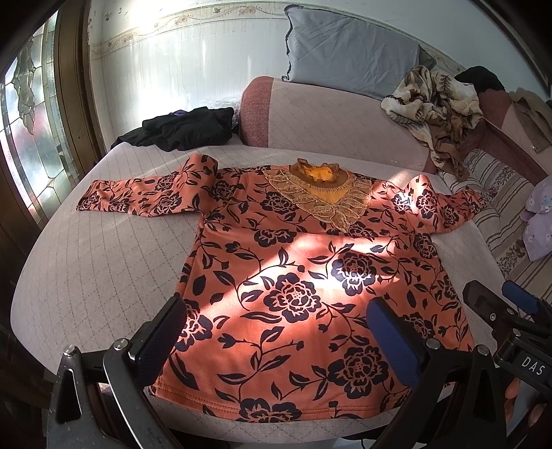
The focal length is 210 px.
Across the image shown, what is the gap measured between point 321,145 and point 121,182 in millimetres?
610

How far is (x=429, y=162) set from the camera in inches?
25.17

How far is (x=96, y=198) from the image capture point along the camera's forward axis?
0.387m

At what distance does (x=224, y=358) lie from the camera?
21.0cm

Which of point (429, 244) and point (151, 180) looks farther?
point (151, 180)

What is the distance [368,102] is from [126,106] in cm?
114.3

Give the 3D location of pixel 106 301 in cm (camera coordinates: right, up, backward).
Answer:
(-25.1, -9.6, -23.0)

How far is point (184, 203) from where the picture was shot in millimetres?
339

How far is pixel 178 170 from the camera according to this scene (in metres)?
0.442

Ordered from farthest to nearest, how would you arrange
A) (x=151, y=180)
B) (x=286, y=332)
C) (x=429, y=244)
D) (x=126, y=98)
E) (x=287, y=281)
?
1. (x=126, y=98)
2. (x=151, y=180)
3. (x=429, y=244)
4. (x=287, y=281)
5. (x=286, y=332)

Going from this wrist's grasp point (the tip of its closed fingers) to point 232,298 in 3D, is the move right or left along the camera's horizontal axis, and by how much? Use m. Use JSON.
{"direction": "left", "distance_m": 0.057}

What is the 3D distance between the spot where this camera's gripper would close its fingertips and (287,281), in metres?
0.160

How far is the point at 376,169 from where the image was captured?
60.7 centimetres

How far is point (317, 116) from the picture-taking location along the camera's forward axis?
1.943ft

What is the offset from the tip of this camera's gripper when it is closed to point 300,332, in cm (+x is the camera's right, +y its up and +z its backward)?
(3.0, -8.2, -10.9)

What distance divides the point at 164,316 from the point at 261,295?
0.198m

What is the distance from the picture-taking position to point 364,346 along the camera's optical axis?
0.735 ft

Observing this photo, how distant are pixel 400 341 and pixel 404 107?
0.773 metres

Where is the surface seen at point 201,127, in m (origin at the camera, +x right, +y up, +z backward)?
(-0.219, 0.323, -0.538)

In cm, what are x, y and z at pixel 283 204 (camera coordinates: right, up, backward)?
(1.5, 6.4, -41.6)

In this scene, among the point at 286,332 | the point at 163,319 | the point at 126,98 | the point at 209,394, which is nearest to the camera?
the point at 163,319

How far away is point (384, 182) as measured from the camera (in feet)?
1.685

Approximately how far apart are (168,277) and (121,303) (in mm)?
87

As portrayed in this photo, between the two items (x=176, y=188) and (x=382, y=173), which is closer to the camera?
(x=176, y=188)

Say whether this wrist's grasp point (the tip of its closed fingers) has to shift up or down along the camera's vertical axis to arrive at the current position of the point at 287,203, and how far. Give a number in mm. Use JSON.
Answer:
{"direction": "up", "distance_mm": 102}

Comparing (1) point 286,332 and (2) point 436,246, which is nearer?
(1) point 286,332

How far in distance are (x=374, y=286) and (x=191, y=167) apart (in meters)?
0.405
